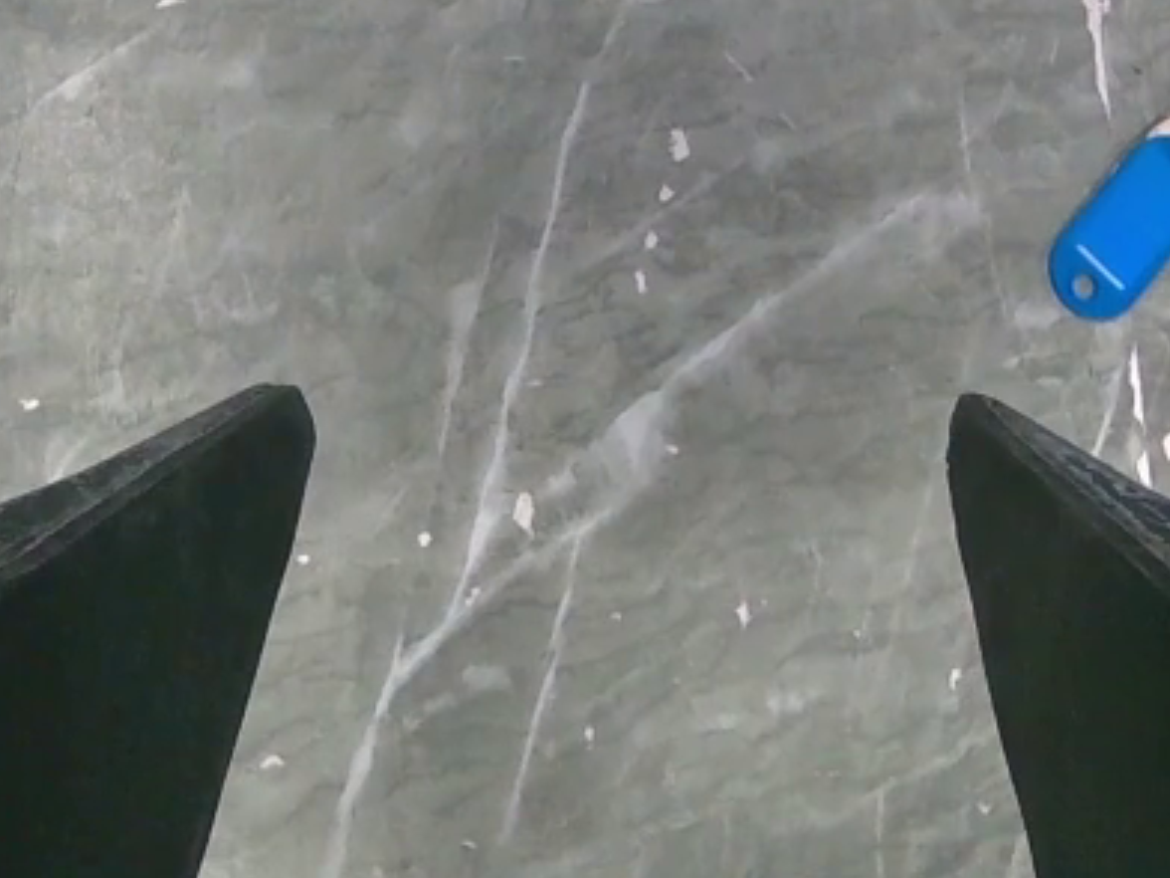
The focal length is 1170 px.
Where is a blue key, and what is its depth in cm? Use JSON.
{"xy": [1147, 207], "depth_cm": 26.1}
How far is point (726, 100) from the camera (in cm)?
25.4
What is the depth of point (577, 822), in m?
0.225
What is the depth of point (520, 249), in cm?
24.1
